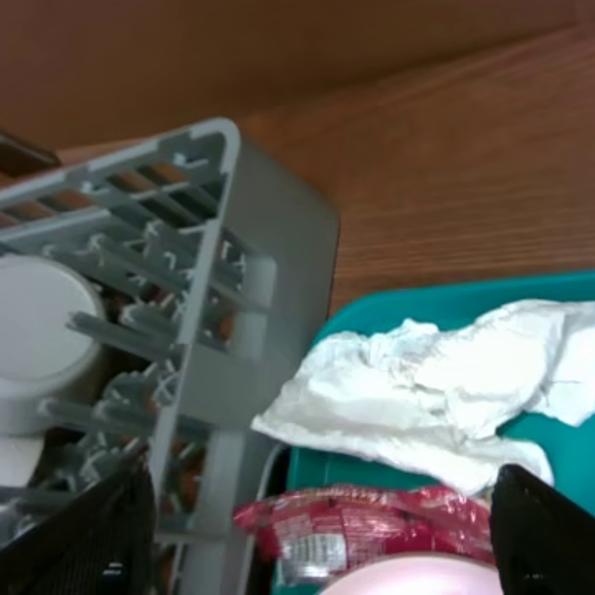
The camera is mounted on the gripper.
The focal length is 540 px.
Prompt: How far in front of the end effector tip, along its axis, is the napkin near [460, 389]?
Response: About 0.136 metres.

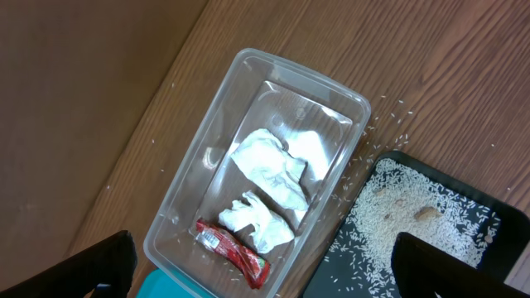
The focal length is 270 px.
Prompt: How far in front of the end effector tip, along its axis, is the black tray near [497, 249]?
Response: About 0.183 metres.

